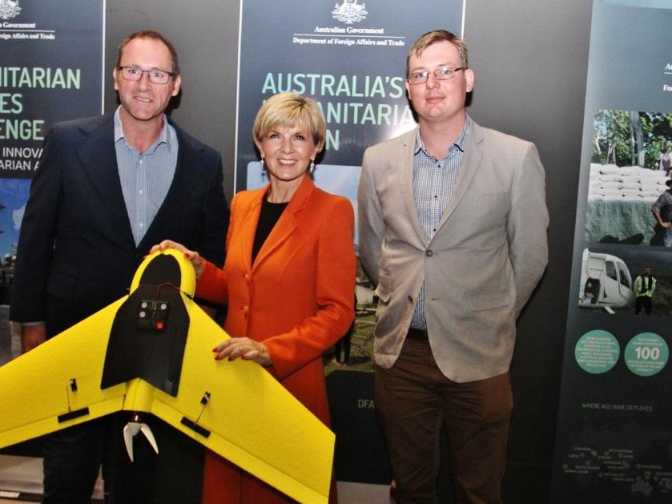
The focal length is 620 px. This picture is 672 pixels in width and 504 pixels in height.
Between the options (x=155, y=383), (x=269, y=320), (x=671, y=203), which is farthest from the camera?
(x=671, y=203)

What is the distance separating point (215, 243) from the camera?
2.56 meters

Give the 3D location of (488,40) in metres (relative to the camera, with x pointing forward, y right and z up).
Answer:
(2.99, 0.74, 1.03)

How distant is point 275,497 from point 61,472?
0.85m

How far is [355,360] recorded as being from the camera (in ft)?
10.5

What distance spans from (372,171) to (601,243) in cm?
119

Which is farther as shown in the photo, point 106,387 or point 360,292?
point 360,292

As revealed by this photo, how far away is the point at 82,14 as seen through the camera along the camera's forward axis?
322 cm

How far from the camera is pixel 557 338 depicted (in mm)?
3117

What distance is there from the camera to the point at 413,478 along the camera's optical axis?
240 centimetres

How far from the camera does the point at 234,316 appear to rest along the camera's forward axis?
7.21ft

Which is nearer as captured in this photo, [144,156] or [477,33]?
[144,156]

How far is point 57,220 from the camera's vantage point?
7.81 feet

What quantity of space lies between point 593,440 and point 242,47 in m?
2.58

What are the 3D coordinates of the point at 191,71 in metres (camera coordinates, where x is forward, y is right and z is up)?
(3.22, -0.74, 0.93)

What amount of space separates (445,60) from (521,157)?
45cm

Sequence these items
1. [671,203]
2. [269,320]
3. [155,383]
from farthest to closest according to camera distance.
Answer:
[671,203]
[269,320]
[155,383]

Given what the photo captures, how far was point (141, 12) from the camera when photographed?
3.21m

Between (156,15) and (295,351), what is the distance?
210 centimetres

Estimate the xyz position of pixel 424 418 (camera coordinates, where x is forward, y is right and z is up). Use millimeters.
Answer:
(2373, 343, -642)

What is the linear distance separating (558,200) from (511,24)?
0.89m

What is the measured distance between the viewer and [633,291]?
2.85 metres

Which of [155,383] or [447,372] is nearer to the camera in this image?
[155,383]
